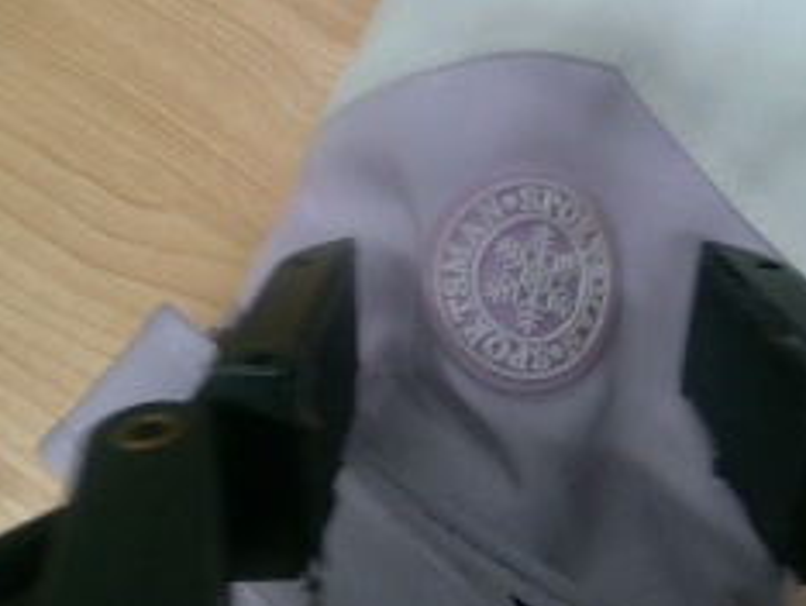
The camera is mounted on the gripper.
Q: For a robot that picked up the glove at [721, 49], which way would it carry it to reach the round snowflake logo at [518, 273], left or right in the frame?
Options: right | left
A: left
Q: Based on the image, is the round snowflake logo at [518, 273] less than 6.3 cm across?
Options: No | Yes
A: Yes
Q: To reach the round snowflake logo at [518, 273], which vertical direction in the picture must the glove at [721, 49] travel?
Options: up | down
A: down
